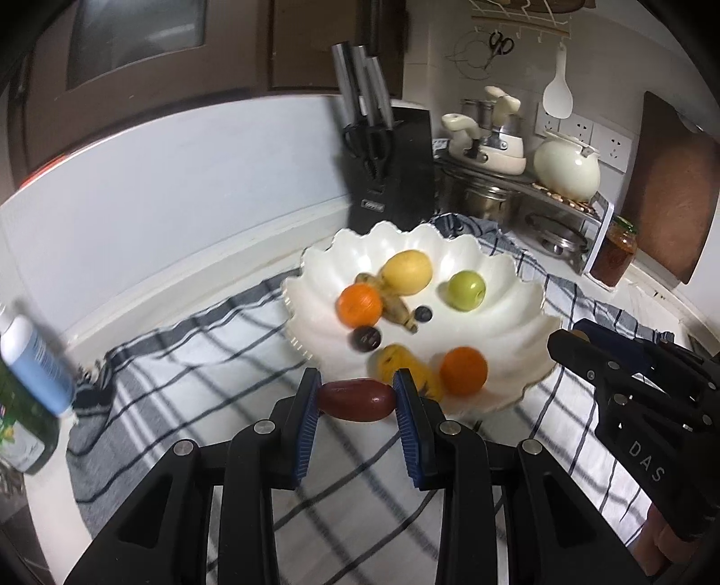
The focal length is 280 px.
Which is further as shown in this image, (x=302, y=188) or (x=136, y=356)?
(x=302, y=188)

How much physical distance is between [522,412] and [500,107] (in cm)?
43.6

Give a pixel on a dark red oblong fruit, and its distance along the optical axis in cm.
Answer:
(357, 399), 10.9 cm

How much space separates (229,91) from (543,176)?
57.8cm

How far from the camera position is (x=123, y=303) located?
0.26 meters

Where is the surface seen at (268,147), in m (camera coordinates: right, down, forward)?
(-0.122, -0.218, 0.324)

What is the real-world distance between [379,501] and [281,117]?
44.9cm

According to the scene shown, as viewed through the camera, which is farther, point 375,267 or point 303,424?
point 375,267

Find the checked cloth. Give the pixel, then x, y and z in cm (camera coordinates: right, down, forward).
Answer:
(189, 360), at (-18.4, 6.0, 26.2)

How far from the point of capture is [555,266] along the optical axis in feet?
1.51

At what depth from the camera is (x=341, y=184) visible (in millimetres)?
462

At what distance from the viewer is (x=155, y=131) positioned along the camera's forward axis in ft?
0.65

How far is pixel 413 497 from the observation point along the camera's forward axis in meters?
0.17

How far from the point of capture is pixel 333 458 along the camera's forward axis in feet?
0.66

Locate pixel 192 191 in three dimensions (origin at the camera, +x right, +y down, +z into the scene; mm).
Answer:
(-203, -142, 279)

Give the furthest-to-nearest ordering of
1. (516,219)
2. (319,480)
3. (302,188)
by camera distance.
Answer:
(516,219) → (302,188) → (319,480)

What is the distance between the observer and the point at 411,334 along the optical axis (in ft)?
0.98

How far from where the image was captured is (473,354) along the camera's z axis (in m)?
0.23

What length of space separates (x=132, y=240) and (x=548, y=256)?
72.6 centimetres
